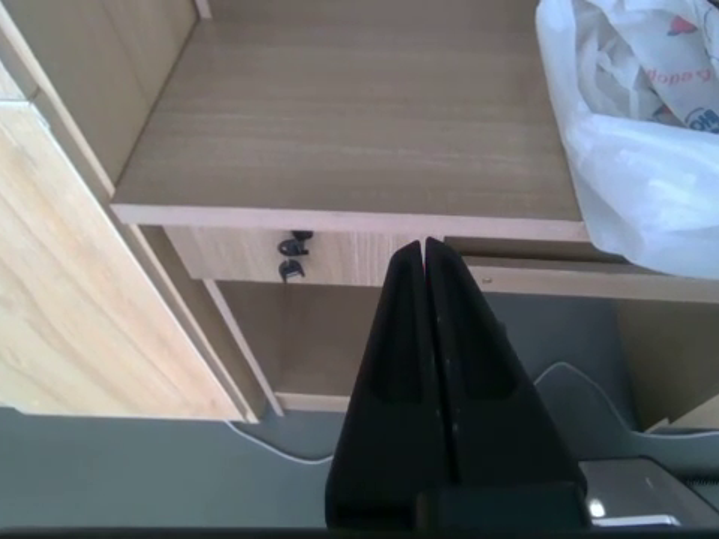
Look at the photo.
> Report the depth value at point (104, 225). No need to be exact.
Approximately 51 cm.
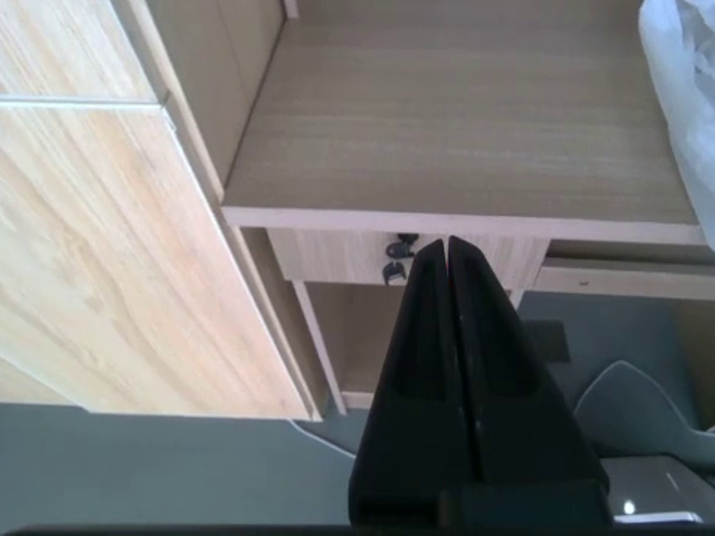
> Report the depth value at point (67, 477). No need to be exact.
Approximately 108 cm.
